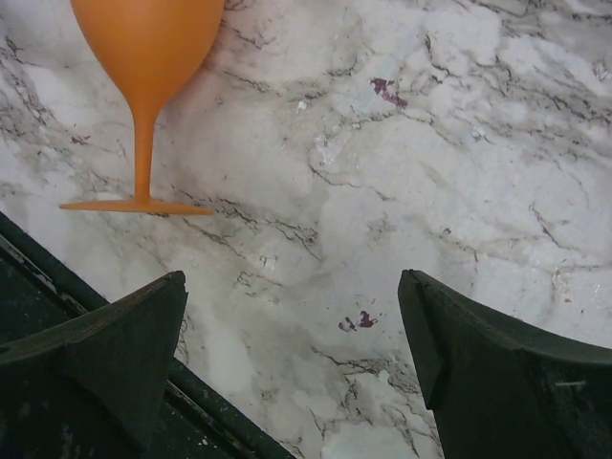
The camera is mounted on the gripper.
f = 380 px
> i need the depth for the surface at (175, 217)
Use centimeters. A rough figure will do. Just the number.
24
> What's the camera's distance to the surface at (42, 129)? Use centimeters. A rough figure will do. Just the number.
26
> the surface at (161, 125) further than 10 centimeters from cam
yep
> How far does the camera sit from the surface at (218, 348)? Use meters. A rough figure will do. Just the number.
0.23
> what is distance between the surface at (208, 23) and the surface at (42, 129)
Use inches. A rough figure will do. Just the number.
6
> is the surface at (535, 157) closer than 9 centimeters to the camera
nope
